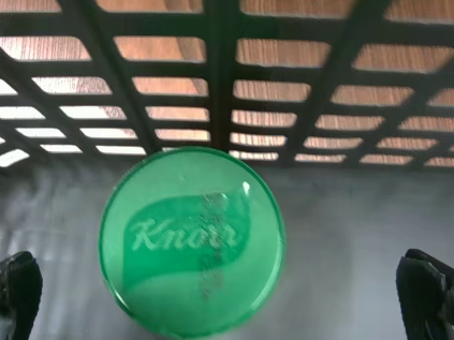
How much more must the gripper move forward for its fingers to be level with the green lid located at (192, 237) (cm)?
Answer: 2.2 cm.
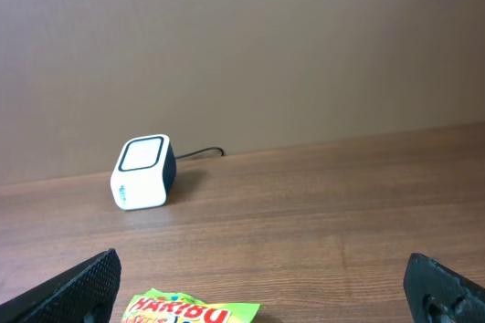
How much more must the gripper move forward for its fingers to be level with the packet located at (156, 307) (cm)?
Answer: 11.6 cm.
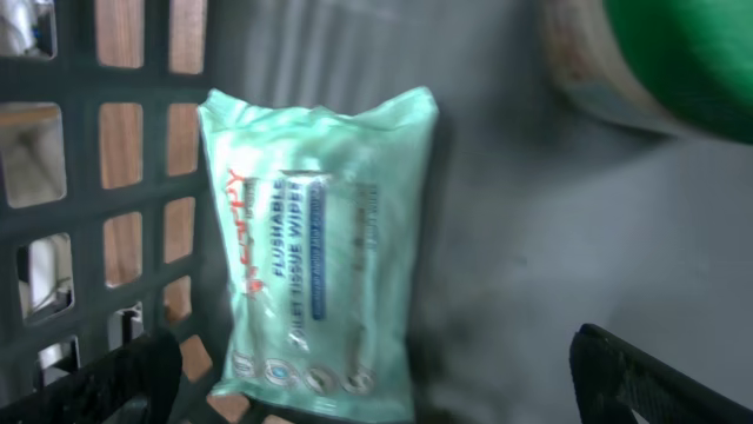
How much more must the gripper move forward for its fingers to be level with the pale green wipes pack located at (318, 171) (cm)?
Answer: 4.1 cm.
